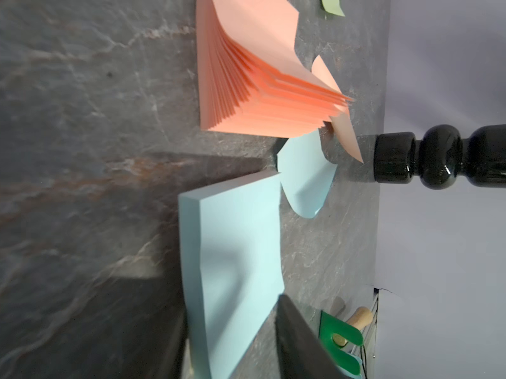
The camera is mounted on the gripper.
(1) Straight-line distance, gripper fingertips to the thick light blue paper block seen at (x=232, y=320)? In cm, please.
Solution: 0.6
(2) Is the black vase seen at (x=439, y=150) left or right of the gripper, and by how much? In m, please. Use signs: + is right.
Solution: 0.335
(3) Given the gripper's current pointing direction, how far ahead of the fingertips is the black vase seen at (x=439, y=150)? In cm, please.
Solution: 26.0
